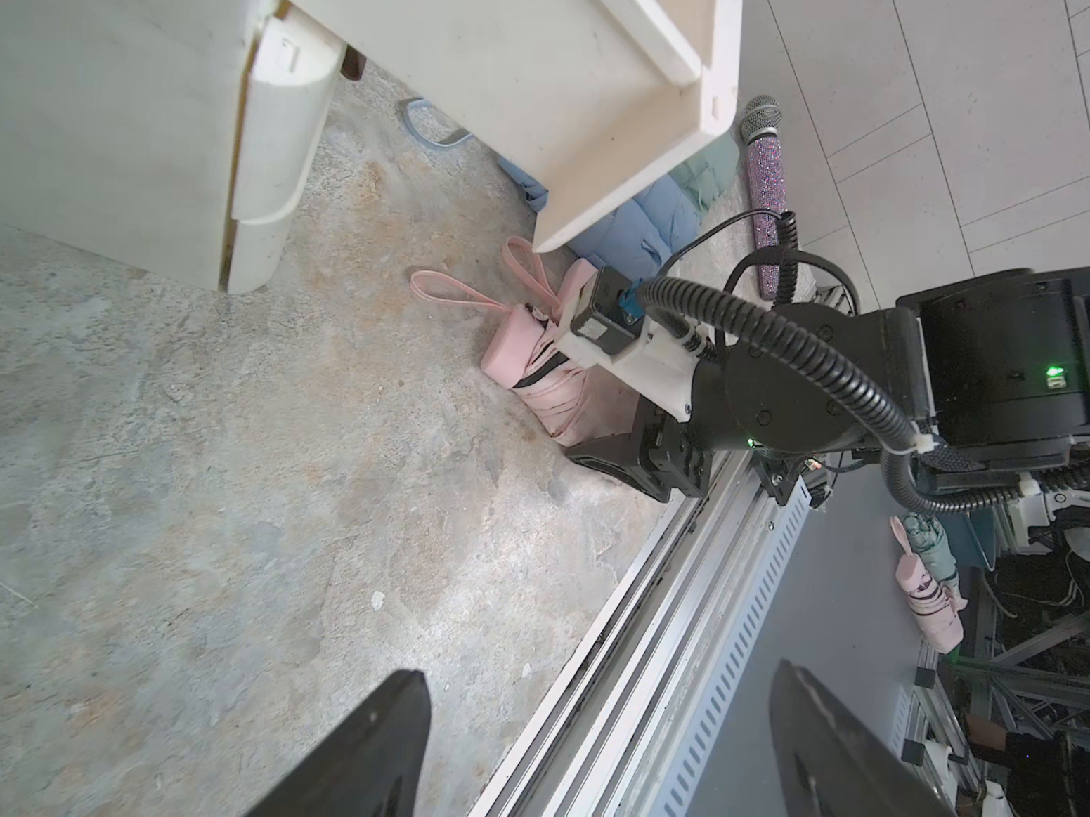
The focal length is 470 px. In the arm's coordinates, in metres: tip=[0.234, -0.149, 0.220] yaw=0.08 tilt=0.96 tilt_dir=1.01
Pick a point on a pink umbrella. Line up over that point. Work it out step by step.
Pink umbrella: pixel (547, 390)
Going straight down, the gripper lands at: (345, 600)
Gap right in the picture ≈ 0.108 m
Gap up in the picture ≈ 0.125 m
Picture right, in the arm's axes = (cos(yaw), sin(yaw)) = (cos(0.08), sin(0.08)) = (0.997, 0.080)
Picture up, in the arm's axes = (-sin(yaw), cos(yaw)) = (-0.080, 0.997)
Move = gap right · picture right + gap up · picture up = 0.108 · (0.997, 0.080) + 0.125 · (-0.080, 0.997) = (0.098, 0.133) m
New position = tip + move = (0.234, -0.149) + (0.098, 0.133) = (0.332, -0.016) m
Distance to move = √(0.098² + 0.133²) = 0.165 m
Lined up before moving (within 0.02 m)? 0.165 ≥ 0.02, so no
